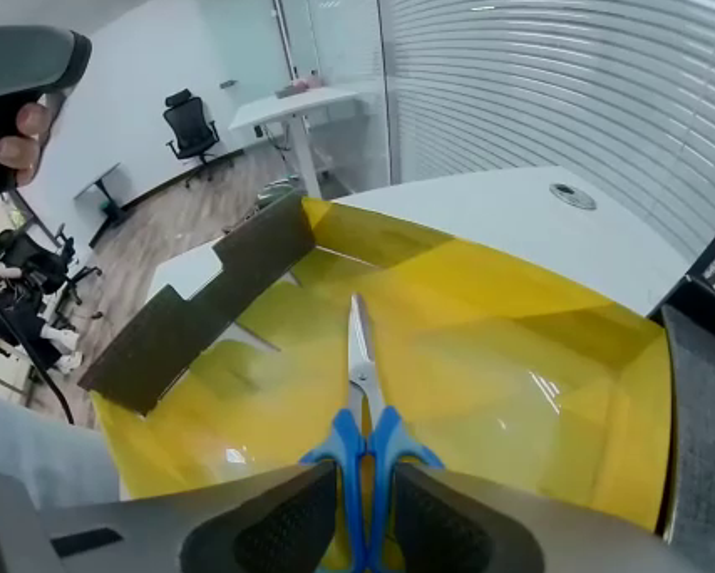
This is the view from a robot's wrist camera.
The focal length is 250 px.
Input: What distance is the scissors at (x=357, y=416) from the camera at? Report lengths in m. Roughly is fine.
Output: approximately 0.12 meters
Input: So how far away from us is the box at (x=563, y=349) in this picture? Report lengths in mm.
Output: approximately 122 millimeters
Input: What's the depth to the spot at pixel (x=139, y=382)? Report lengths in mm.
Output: approximately 121 millimeters
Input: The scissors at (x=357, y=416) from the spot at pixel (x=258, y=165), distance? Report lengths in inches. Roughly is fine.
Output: approximately 141 inches
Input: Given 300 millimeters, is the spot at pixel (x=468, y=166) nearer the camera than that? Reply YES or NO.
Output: NO
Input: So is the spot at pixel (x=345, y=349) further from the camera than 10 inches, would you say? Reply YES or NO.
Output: NO
